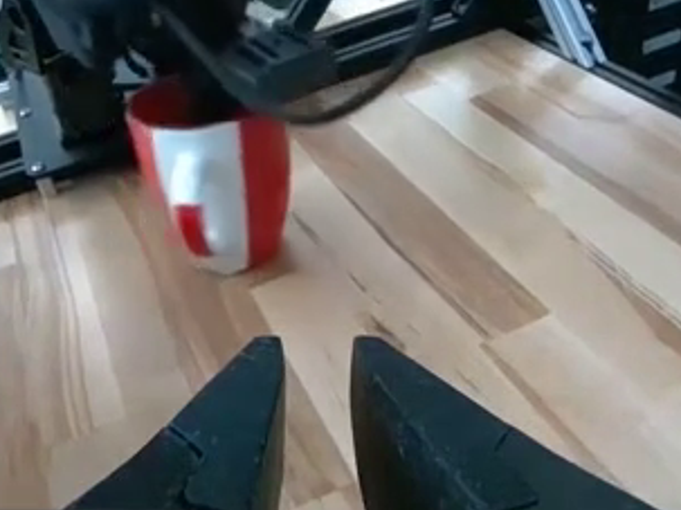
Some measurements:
<question>How far is the red mug at [207, 183] from me, looking through this camera? Use inches. A rough figure will do.</question>
<answer>The camera is 15 inches from the red mug at [207, 183].</answer>
<question>I need to know which is nearer the camera, the point at [580, 495] or the point at [5, 394].</question>
<answer>The point at [580, 495] is closer to the camera.</answer>
<question>What's the distance between the red mug at [207, 183] and the point at [580, 495]? Use inches. A rough figure will do.</question>
<answer>About 13 inches.</answer>
<question>distance from camera to the point at [500, 383]? Use inches. A rough figure will do.</question>
<answer>About 14 inches.</answer>
